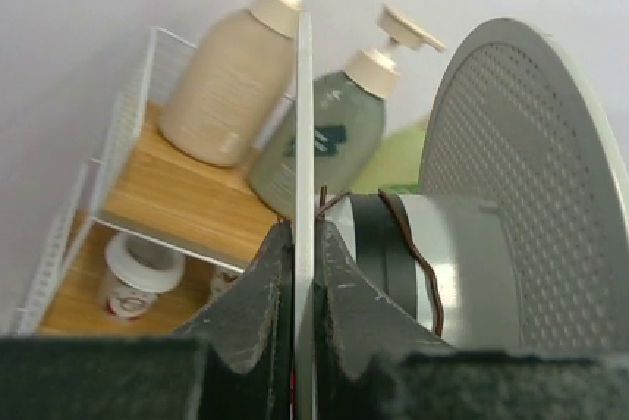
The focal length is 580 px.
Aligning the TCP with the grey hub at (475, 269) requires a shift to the right.
